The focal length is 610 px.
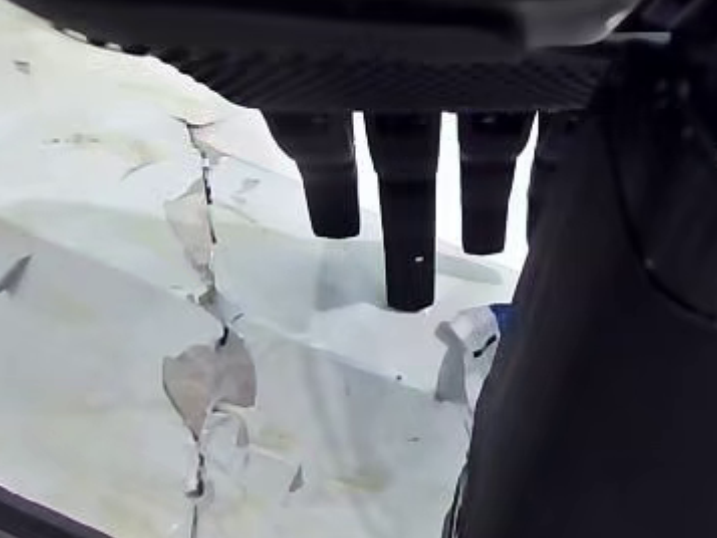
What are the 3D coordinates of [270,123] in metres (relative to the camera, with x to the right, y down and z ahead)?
(-0.015, -0.026, 0.116)

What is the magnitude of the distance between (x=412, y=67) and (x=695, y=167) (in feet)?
0.12

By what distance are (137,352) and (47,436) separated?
6.2 centimetres

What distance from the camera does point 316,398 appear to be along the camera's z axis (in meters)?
0.19

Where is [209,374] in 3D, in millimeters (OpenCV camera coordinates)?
(-43, 32, 200)

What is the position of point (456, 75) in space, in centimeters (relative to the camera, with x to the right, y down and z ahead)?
(1.1, -2.2, 7.1)

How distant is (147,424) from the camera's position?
22.1 centimetres

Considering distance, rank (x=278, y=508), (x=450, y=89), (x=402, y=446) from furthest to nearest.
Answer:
(x=278, y=508) → (x=402, y=446) → (x=450, y=89)

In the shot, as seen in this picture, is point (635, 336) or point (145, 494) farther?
point (145, 494)

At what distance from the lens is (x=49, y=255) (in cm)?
20.4

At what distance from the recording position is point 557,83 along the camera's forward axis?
6.6cm

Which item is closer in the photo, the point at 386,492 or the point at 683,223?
the point at 683,223

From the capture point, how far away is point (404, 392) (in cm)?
17.5

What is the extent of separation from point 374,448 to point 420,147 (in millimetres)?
99

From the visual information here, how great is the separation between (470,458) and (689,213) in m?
0.04

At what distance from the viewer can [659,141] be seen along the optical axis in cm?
4.3

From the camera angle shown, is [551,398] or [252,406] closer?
[551,398]

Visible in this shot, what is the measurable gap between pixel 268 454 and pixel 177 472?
3.8cm

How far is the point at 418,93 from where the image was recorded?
0.249 ft

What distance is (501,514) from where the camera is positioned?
2.57 inches

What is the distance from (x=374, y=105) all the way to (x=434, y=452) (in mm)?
126

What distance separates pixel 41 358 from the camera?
22.5cm

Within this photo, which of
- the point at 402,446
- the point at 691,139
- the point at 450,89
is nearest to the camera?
the point at 691,139
